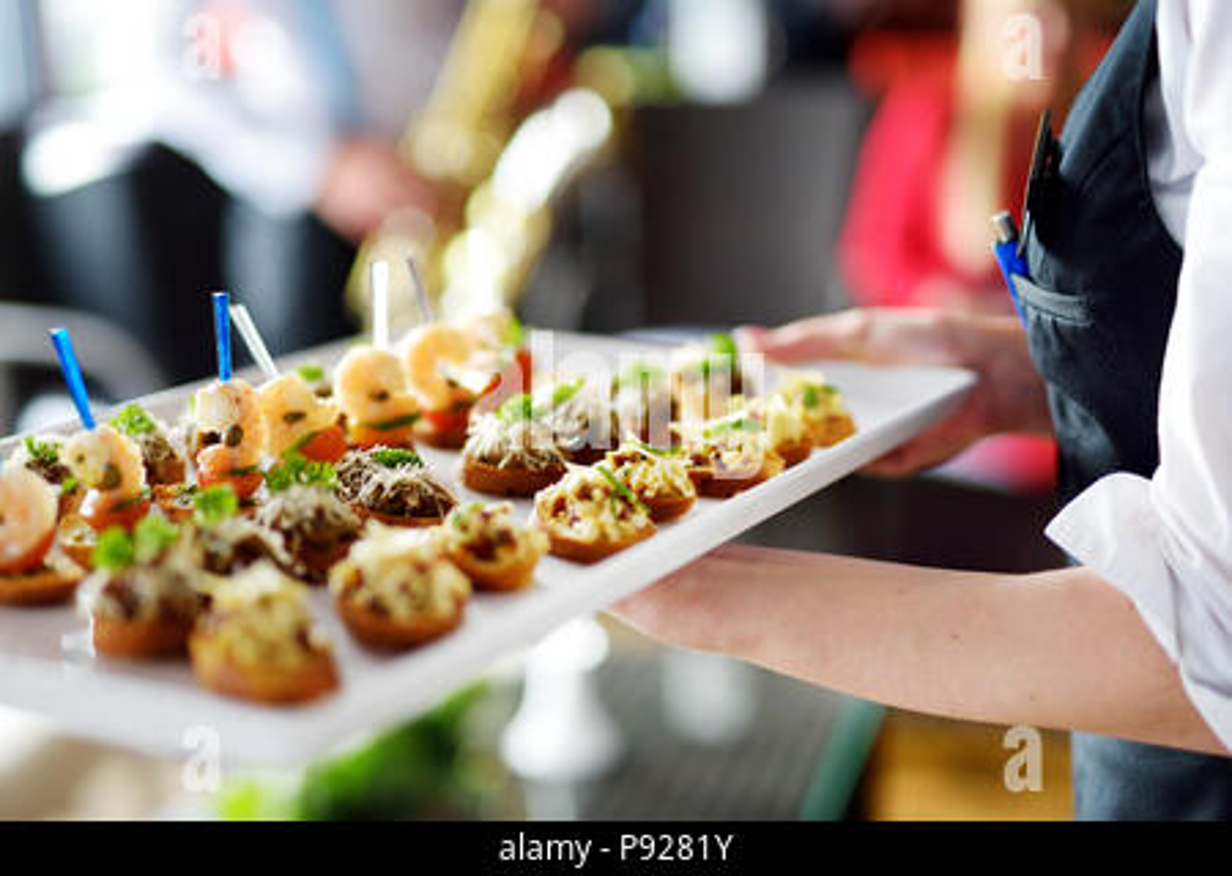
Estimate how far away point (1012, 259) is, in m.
0.710
